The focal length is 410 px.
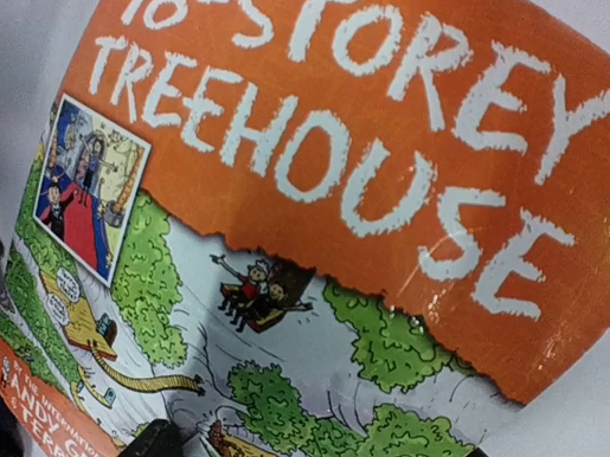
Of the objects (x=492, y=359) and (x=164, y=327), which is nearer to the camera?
(x=492, y=359)

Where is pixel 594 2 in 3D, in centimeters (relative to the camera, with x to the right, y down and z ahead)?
(6.7, -5.3, 6.8)

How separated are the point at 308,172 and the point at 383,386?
45mm

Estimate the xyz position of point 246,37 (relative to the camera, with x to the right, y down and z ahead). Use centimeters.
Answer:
(-1.2, -4.1, 8.0)

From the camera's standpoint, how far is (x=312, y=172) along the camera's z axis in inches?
3.09

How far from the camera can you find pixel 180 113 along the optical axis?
8.7cm

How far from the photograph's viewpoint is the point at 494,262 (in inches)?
2.72

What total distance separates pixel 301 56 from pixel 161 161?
0.04m

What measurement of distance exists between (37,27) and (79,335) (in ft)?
0.44

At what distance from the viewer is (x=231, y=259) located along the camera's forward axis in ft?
0.28

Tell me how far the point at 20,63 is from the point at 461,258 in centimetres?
19.2

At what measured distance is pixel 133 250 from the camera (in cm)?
9.5

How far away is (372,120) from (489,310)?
4.2 cm

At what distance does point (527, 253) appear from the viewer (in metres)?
0.07

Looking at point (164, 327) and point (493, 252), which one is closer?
point (493, 252)

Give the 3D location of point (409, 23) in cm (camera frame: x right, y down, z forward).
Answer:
(2.0, -3.9, 6.9)

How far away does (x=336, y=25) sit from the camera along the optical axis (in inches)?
2.90

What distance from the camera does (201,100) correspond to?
0.279ft

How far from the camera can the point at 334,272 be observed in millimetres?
79

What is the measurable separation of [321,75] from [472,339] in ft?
0.19
